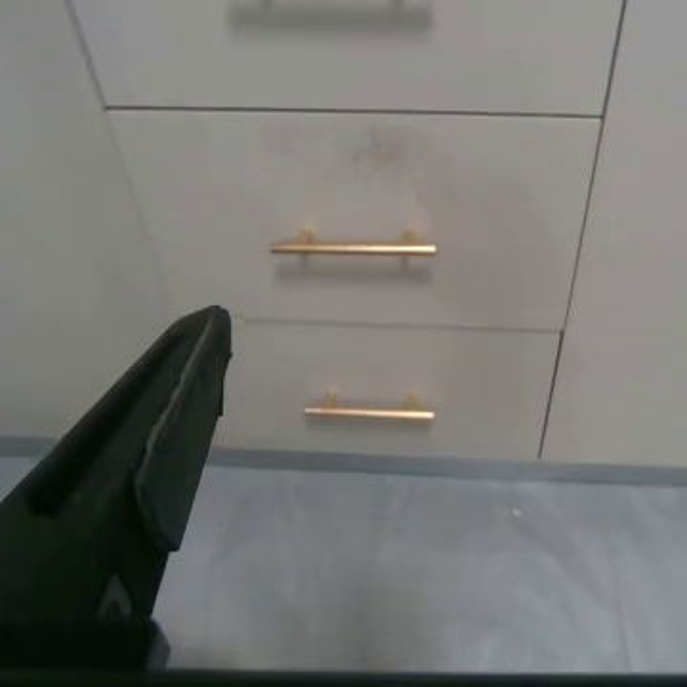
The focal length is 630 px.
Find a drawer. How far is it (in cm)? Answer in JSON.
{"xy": [243, 174], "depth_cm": 53.2}
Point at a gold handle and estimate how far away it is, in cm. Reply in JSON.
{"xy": [413, 413], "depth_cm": 69.4}
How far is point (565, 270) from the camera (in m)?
0.578
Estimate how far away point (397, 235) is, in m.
0.563
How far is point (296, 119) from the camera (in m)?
0.496
